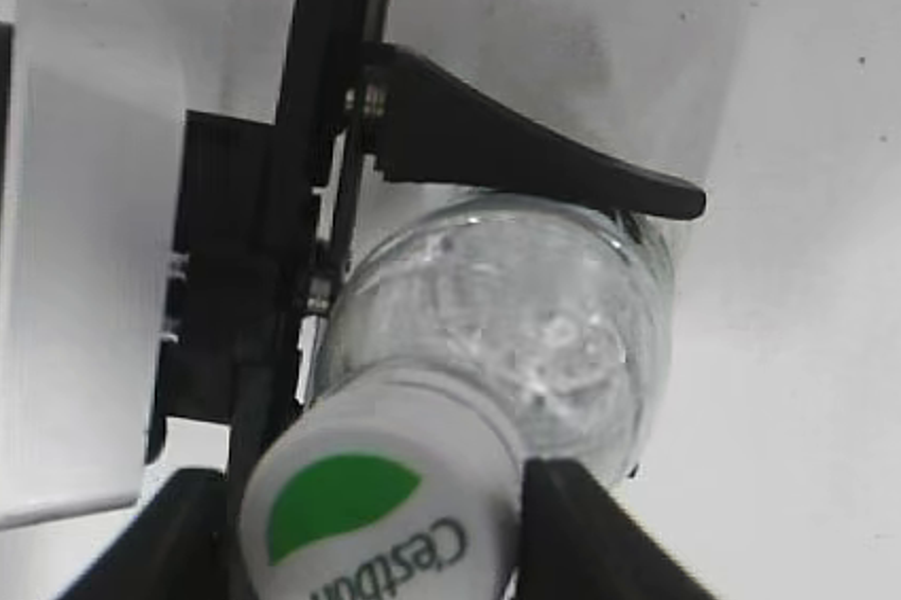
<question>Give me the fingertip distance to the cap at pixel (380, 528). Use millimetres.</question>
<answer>2 millimetres</answer>
